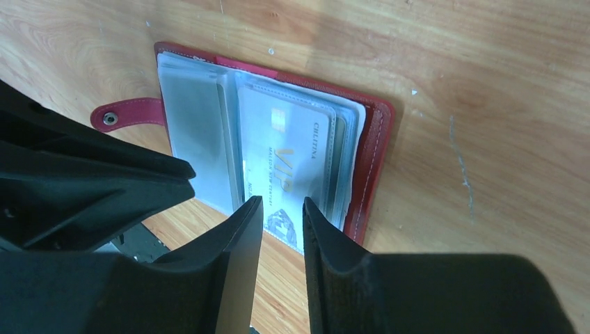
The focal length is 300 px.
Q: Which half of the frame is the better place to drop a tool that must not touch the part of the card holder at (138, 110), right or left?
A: Right
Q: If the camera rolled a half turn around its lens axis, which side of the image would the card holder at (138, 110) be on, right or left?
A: Right
